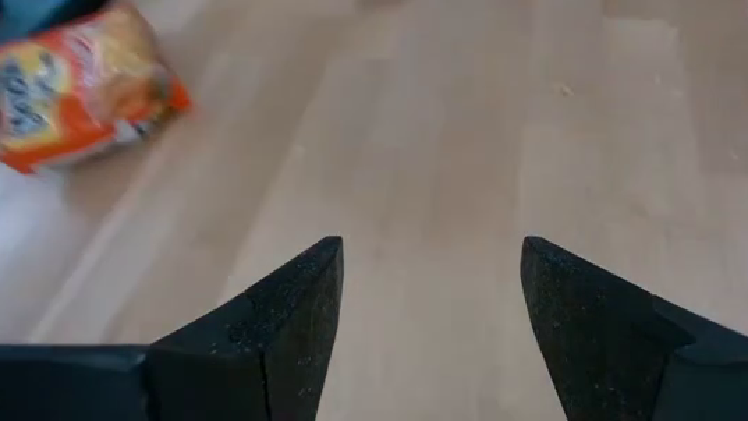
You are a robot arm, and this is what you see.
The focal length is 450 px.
1. Ignoring left-right and up-down, how far ahead of the fingers along the tool axis is the orange packet?
20.1 cm
2. How much do the fingers need to go left or right to get in line with the orange packet?
Left by 21.7 cm
3. Robot, how far up or down in your own frame do you need to shift to line up with the orange packet?
Up by 0.9 cm
